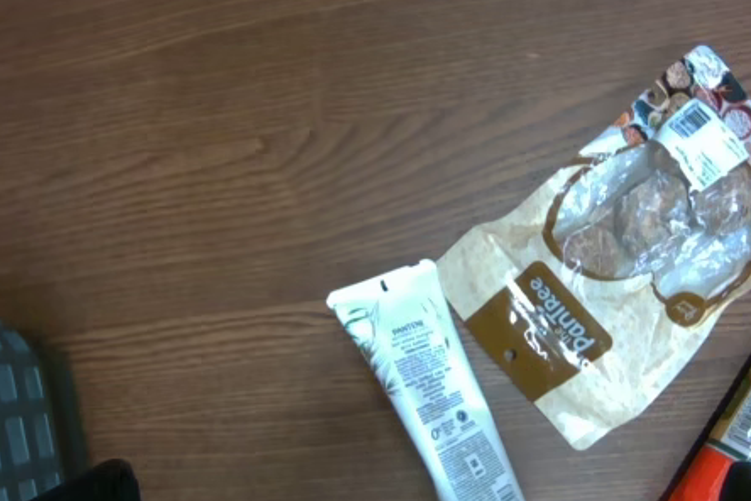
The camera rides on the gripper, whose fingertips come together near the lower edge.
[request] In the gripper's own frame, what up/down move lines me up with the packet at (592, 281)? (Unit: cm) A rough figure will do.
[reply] 7 down
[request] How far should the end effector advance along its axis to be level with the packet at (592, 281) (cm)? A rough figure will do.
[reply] 23
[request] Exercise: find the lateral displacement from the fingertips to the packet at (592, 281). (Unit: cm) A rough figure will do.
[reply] 11 right
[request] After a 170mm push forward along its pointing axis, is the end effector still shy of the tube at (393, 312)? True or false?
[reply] true
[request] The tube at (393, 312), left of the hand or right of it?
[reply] left
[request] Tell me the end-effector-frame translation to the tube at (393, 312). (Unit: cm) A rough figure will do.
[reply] 2 left; 9 down; 23 forward
